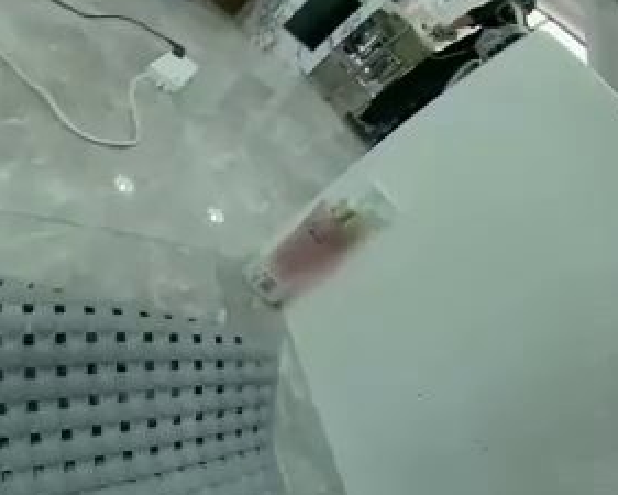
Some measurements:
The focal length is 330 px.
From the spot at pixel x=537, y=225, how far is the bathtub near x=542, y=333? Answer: 12.2 cm
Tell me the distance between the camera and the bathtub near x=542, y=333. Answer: 32.7 cm
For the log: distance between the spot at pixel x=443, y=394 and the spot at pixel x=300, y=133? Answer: 116.8 cm
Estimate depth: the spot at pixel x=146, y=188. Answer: 50.9 cm
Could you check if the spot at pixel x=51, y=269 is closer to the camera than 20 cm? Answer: no
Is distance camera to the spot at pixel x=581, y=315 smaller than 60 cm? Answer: yes
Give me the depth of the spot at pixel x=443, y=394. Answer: 37.1 cm
